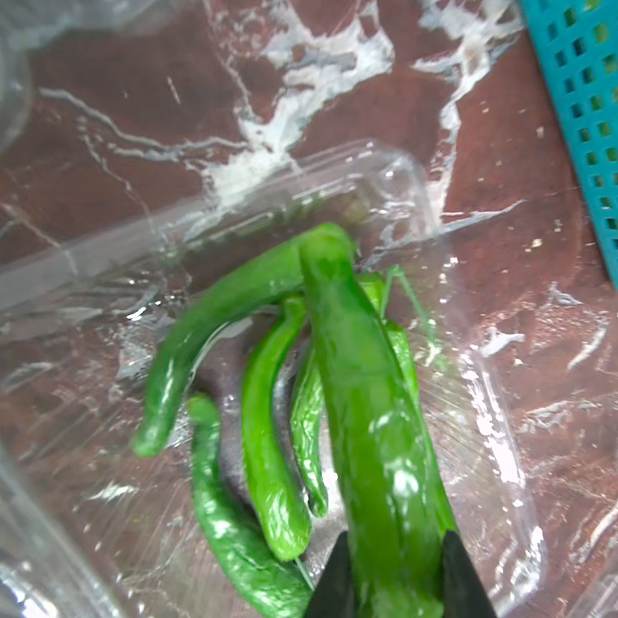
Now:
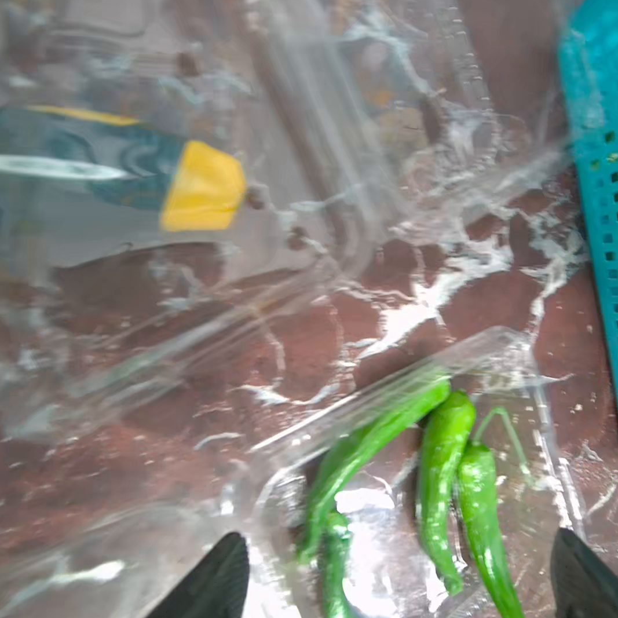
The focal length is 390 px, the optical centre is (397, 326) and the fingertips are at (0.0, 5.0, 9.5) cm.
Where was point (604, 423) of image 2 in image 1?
[580, 256]
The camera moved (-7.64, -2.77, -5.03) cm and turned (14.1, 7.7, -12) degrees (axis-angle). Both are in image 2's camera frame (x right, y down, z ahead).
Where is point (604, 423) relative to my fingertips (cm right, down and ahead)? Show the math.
In image 1: (580, 256)
Lens distortion: small
Without the rotation = (580, 256) rotated by (-14.1, -7.7, 12) degrees = (519, 385)
Disparity in x = 519 - 604 = -85 px
Pixels from centre = 519 - 397 = 122 px
Depth = (focal length × move right - pixels from centre × move ahead) / disparity = (390 × (-7.64) - 122 × (-5.03)) / (-85) = (-2979.6 - (-613.66)) / (-85) = -2365.94 / (-85) = 27.8 cm
Right of the camera ≈ 14.8 cm
Down from the camera ≈ 6.5 cm
From the fingertips = (right, down, depth) - fingertips = (14.8, 6.5, 27.8) - (0.0, 5.0, 9.5) = (14.8, 1.5, 18.3) cm
Between the fingers? no
